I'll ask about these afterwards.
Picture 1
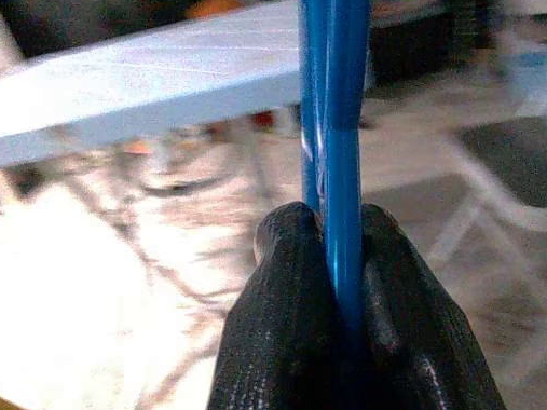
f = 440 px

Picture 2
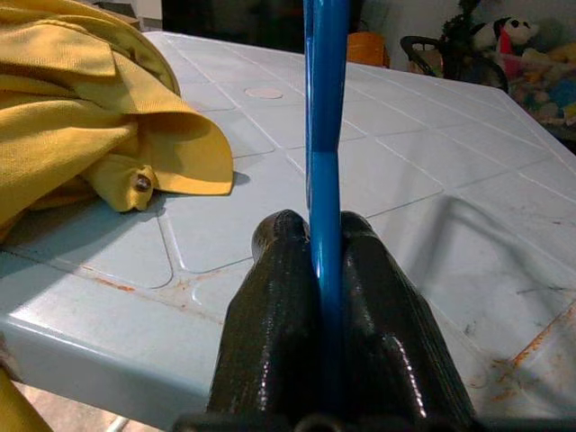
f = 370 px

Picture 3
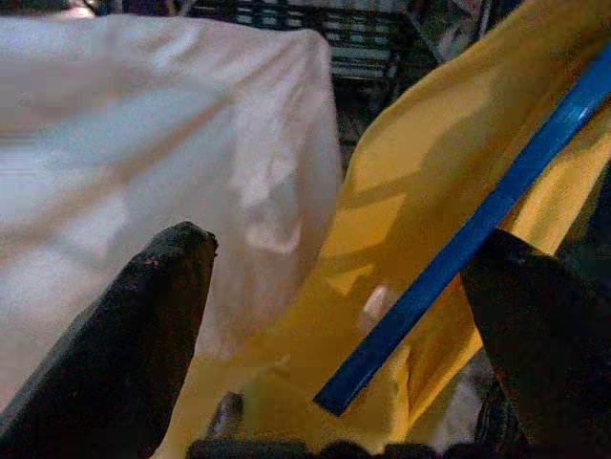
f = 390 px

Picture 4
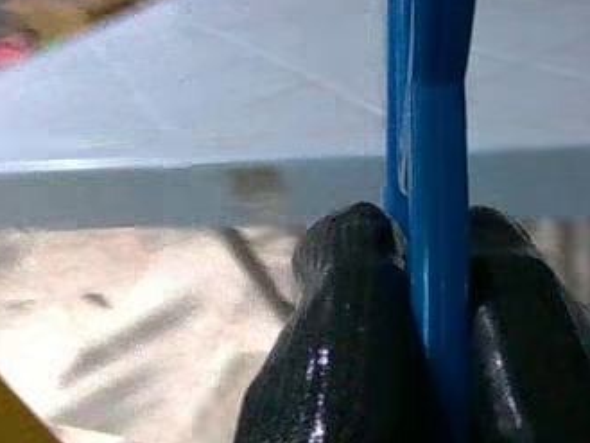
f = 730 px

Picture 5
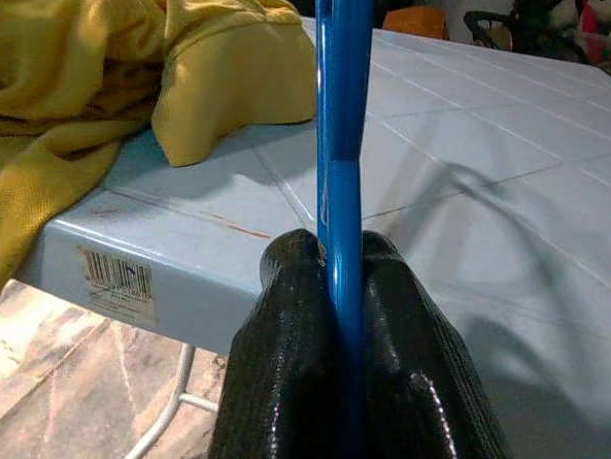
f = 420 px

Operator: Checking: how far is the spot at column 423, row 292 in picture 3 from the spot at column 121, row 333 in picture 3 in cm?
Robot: The real-world distance between the spot at column 423, row 292 in picture 3 and the spot at column 121, row 333 in picture 3 is approximately 6.3 cm.
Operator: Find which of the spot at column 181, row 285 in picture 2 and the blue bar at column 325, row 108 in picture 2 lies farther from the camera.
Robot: Of the spot at column 181, row 285 in picture 2 and the blue bar at column 325, row 108 in picture 2, the one with the larger depth is the spot at column 181, row 285 in picture 2.
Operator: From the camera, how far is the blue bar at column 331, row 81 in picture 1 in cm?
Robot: The z-distance from the camera to the blue bar at column 331, row 81 in picture 1 is 6.6 cm.
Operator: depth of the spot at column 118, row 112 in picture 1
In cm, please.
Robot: By my estimate, the spot at column 118, row 112 in picture 1 is 51.8 cm from the camera.
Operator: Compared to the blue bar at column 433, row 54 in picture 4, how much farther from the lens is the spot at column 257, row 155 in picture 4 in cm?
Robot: Along the optical axis, the spot at column 257, row 155 in picture 4 is offset behind the blue bar at column 433, row 54 in picture 4 by 30.8 cm.
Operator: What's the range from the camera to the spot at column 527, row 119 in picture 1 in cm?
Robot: Seen from the camera, the spot at column 527, row 119 in picture 1 lies at a depth of 88.1 cm.
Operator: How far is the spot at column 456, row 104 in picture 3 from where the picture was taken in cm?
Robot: From where the picture was taken, the spot at column 456, row 104 in picture 3 is about 12.5 cm away.
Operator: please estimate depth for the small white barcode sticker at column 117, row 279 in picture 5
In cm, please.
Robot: The small white barcode sticker at column 117, row 279 in picture 5 appears at a camera distance of 16.5 cm.
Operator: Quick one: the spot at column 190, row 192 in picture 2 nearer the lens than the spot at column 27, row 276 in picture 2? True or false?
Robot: False
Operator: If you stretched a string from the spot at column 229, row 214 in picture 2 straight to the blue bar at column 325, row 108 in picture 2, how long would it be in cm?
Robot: Going straight from the spot at column 229, row 214 in picture 2 to the blue bar at column 325, row 108 in picture 2 covers 14.1 cm.
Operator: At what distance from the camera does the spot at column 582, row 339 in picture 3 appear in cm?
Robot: The estimated depth of the spot at column 582, row 339 in picture 3 from the camera is 6.1 cm.
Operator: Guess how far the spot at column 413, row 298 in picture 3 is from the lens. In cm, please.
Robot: The distance from the camera to the spot at column 413, row 298 in picture 3 is 9.0 cm.
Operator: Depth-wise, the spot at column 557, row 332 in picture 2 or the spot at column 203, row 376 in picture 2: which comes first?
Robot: The nearer to the camera, of the spot at column 557, row 332 in picture 2 and the spot at column 203, row 376 in picture 2, is the spot at column 203, row 376 in picture 2.
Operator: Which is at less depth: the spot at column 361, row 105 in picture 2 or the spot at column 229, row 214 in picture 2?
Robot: Between the spot at column 229, row 214 in picture 2 and the spot at column 361, row 105 in picture 2, the nearer to the camera turns out to be the spot at column 229, row 214 in picture 2.
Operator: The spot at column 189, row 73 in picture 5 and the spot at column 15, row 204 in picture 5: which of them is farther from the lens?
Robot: Seen from the camera, of the spot at column 189, row 73 in picture 5 and the spot at column 15, row 204 in picture 5 the further one is the spot at column 189, row 73 in picture 5.
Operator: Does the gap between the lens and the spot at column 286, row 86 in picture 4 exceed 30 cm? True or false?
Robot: True
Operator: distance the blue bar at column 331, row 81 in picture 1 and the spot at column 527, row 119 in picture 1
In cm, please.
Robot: Between the blue bar at column 331, row 81 in picture 1 and the spot at column 527, row 119 in picture 1, the distance is 97.8 cm.
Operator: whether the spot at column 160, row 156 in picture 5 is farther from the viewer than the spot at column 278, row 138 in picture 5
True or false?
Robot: False
